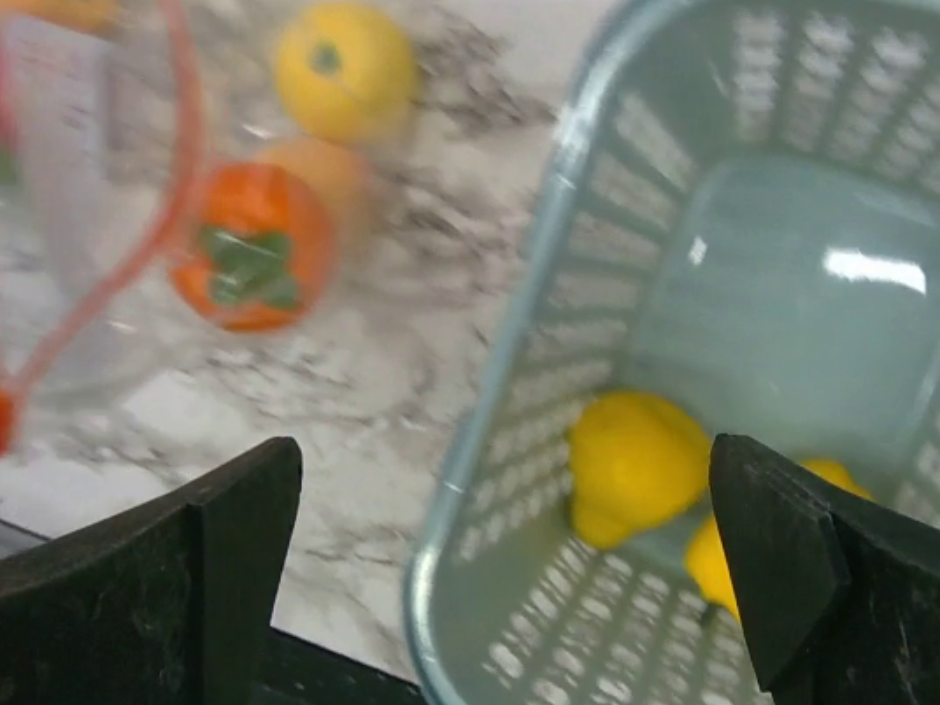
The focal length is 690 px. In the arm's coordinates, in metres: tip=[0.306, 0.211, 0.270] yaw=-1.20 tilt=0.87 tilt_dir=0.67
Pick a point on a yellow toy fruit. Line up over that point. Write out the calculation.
Yellow toy fruit: at (640, 451)
Spot straight below the gripper: (665, 368)
Error right in the image: about -0.002 m
Error up in the image: about -0.035 m
Image right, in the arm's axes = (cos(yaw), sin(yaw)) = (cos(-1.20), sin(-1.20)) = (0.362, -0.932)
Image up, in the arm's axes = (-sin(yaw), cos(yaw)) = (0.932, 0.362)
Move = error right * image right + error up * image up = -0.002 * (0.362, -0.932) + (-0.035) * (0.932, 0.362) = (-0.033, -0.011) m
Target = tip + move = (0.306, 0.211) + (-0.033, -0.011) = (0.273, 0.200) m
Distance to move = sqrt((-0.033)^2 + (-0.011)^2) = 0.035 m
Lined up before the move (within 0.02 m)? 0.035 >= 0.02, so no
